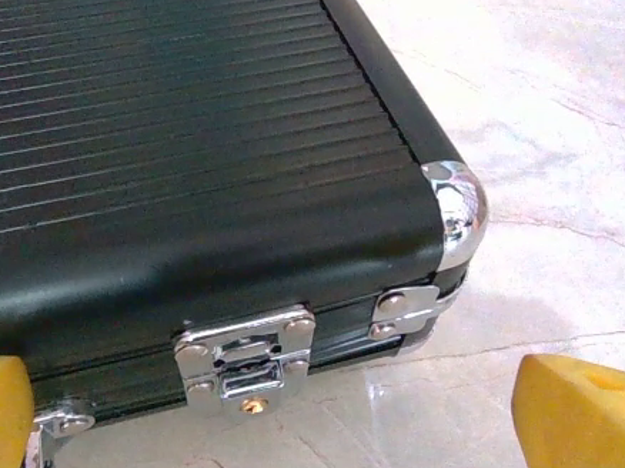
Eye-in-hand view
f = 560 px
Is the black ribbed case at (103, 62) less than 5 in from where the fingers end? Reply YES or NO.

YES

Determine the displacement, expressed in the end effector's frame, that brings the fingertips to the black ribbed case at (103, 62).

left: 1.5 in, up: 1.6 in, forward: 2.4 in

